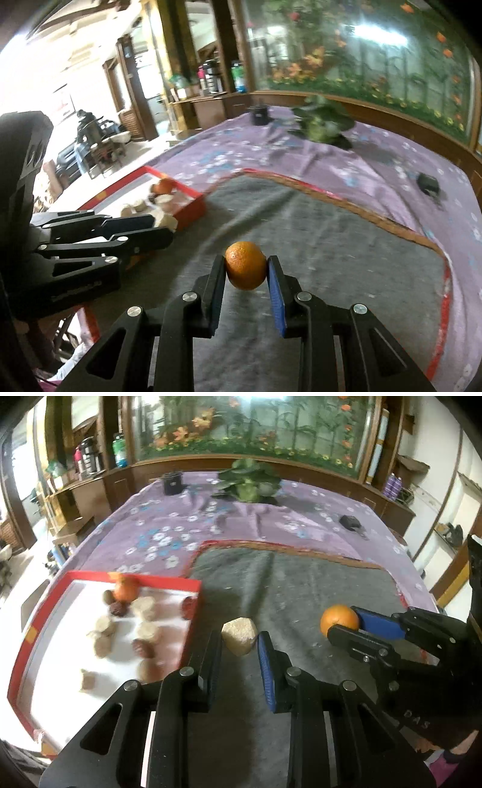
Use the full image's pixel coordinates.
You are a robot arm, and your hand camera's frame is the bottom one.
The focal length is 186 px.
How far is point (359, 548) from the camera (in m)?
0.342
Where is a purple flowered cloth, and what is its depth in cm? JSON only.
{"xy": [157, 532], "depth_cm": 32.7}
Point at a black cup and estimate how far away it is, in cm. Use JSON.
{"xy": [172, 482], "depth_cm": 42.6}
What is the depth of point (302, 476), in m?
1.055
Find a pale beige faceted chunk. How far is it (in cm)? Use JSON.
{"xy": [240, 637], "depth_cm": 11.7}
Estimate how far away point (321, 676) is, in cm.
17.0
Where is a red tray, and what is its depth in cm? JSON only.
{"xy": [193, 584], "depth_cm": 20.8}
